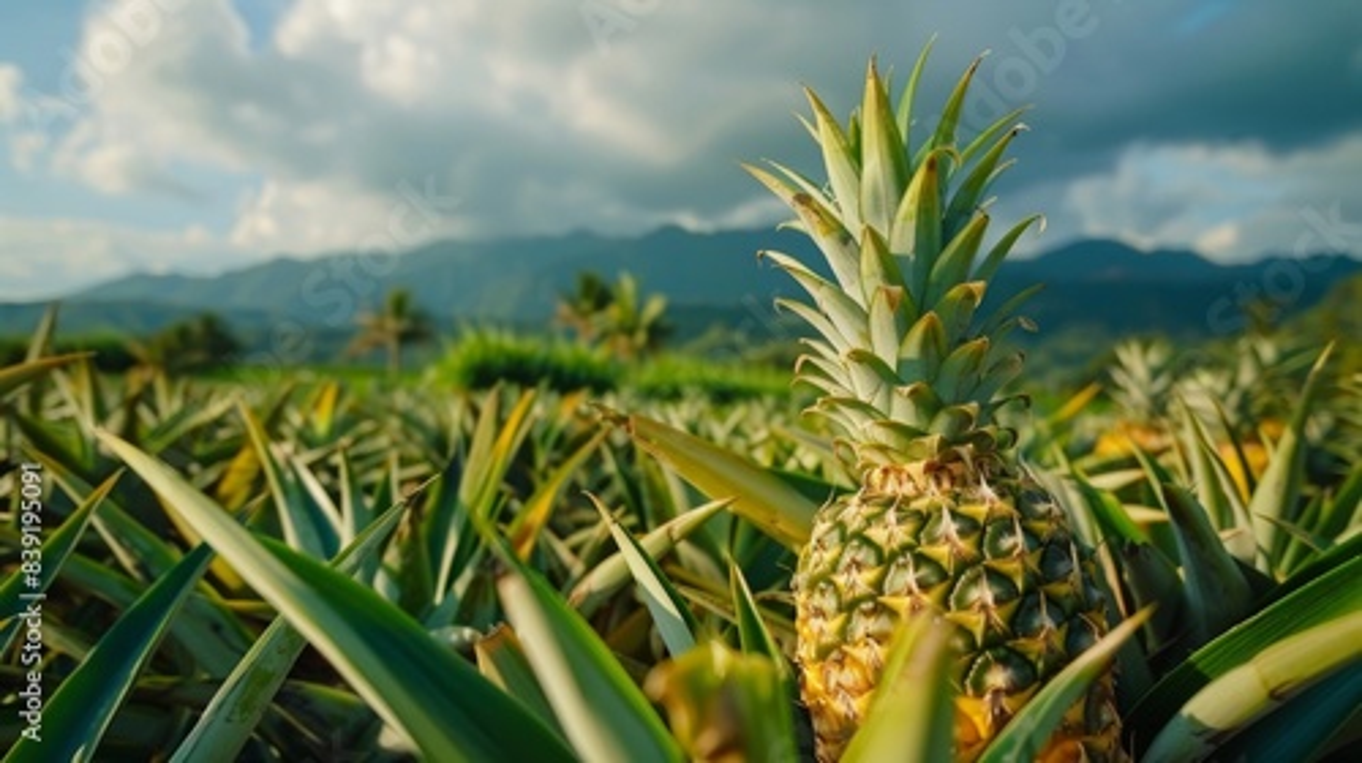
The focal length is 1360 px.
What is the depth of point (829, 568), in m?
0.587
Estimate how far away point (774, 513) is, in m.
0.649
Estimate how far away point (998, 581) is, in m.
0.557
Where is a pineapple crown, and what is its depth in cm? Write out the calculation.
Pixel: (903, 282)
Endpoints: (870, 64), (919, 456)
Span in pixels = sqrt((919 - 870)^2 + (456 - 64)^2) = 395 px
True span: about 17.2 cm
Distance from the camera = focal length * true span / span in pixels = 1360 * 17.2 / 395 = 59.2 cm
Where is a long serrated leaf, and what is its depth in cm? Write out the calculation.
Pixel: (728, 480)
Endpoints: (614, 415), (810, 530)
Span in pixels = sqrt((810 - 614)^2 + (530 - 415)^2) = 227 px
True span: about 10.7 cm
Distance from the camera = focal length * true span / span in pixels = 1360 * 10.7 / 227 = 64.1 cm
